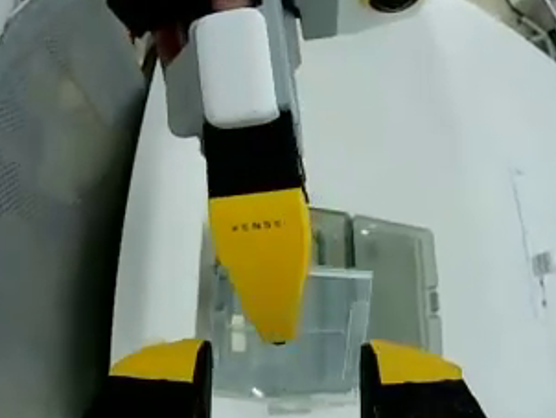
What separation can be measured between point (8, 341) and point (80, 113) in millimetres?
184

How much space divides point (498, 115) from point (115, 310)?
695 millimetres

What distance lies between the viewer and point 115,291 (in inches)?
11.79

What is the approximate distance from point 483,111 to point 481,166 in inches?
5.28

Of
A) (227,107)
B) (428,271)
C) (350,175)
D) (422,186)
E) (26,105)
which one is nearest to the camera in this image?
(227,107)

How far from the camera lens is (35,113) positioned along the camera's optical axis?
22.5cm

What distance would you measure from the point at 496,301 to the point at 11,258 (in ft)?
1.796

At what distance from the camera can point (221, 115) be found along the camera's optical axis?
0.341 ft

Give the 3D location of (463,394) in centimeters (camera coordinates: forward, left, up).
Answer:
(7.4, -4.1, -4.3)

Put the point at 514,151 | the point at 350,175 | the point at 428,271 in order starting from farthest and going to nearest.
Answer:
1. the point at 514,151
2. the point at 350,175
3. the point at 428,271

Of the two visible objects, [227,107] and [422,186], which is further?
[422,186]

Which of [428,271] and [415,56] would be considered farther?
[415,56]

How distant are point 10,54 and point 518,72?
964 mm

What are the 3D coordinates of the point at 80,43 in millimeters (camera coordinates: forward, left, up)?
(253, 155, 124)

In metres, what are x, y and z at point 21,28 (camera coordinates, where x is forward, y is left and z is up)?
(0.188, 0.166, 0.110)

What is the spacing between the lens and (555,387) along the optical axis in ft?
1.536

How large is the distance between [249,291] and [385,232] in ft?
0.987

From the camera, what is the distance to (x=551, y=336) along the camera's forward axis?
1.638ft

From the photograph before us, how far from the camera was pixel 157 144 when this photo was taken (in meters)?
0.357

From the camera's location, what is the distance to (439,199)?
0.485 metres

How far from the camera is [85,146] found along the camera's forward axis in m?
0.293

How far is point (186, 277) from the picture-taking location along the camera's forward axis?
1.078ft

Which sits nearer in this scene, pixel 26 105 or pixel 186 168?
pixel 26 105
